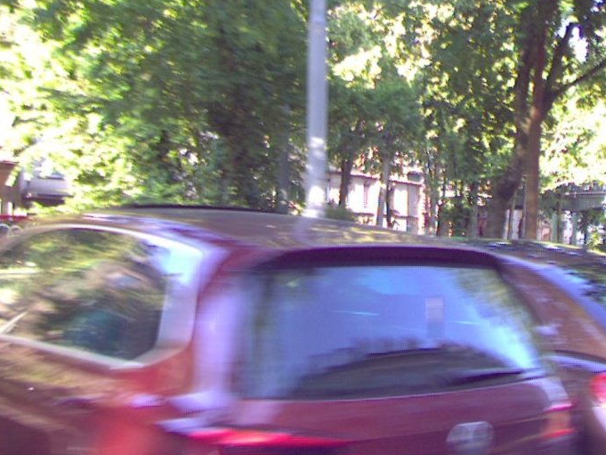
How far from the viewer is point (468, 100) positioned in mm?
21279

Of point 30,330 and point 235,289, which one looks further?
point 30,330

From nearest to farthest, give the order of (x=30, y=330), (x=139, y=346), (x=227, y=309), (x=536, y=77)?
1. (x=227, y=309)
2. (x=139, y=346)
3. (x=30, y=330)
4. (x=536, y=77)

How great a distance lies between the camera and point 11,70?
1895cm

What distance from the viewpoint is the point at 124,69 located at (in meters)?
17.1

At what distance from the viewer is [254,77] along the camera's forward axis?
47.7 ft

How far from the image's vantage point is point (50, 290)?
3464 mm

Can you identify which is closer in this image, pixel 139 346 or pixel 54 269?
pixel 139 346

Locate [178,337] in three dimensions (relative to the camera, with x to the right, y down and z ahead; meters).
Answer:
(-0.37, 0.32, 2.68)

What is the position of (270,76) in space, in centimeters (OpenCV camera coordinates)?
(-49, -230, 1413)

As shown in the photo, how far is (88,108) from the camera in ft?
46.2

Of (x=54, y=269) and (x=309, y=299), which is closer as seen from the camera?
(x=309, y=299)

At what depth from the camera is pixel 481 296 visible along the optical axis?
2.90 m

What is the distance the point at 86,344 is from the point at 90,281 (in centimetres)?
23

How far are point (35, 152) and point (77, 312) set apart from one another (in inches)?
654

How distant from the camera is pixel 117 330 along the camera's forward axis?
295cm

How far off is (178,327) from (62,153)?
15714 millimetres

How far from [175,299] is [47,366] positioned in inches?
28.6

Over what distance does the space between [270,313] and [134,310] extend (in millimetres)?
646

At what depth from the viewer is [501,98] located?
17948 millimetres

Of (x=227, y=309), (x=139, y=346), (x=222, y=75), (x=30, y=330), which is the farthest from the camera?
(x=222, y=75)

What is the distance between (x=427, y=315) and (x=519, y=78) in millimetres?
14972

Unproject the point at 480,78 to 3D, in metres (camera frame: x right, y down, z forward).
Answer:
(3.52, -2.81, 17.39)
